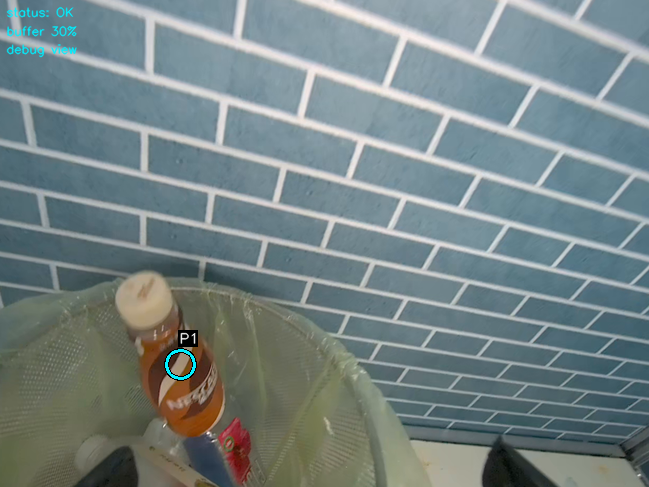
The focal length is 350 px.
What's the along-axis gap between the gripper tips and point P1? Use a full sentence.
The gripper's remaining advance to be level with point P1 is 5.6 in.
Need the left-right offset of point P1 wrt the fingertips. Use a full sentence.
The side-to-side move that centers the gripper on point P1 is 3.7 in to the left.
